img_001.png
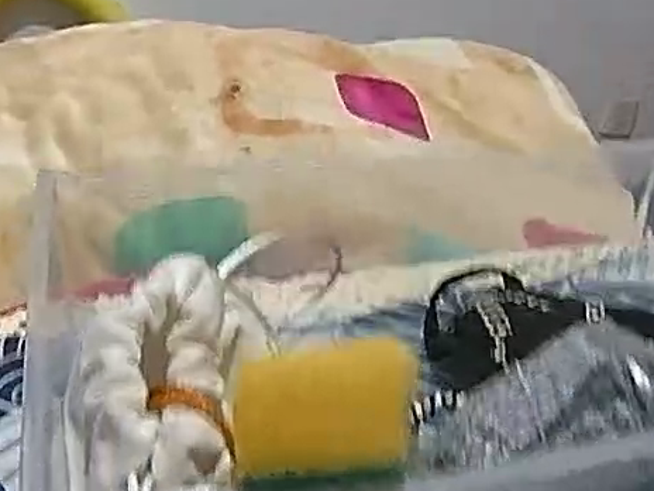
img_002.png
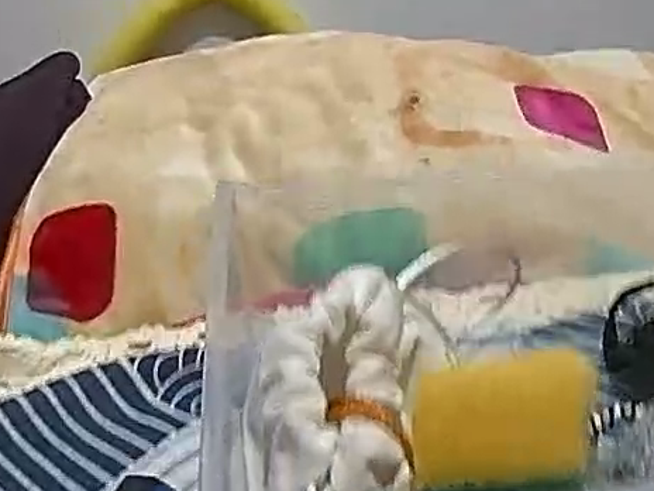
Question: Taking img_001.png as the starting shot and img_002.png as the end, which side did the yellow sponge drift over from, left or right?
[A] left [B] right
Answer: [A]

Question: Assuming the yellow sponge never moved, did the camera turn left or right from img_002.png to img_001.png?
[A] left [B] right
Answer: [B]

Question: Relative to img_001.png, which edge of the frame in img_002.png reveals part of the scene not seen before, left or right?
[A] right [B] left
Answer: [B]

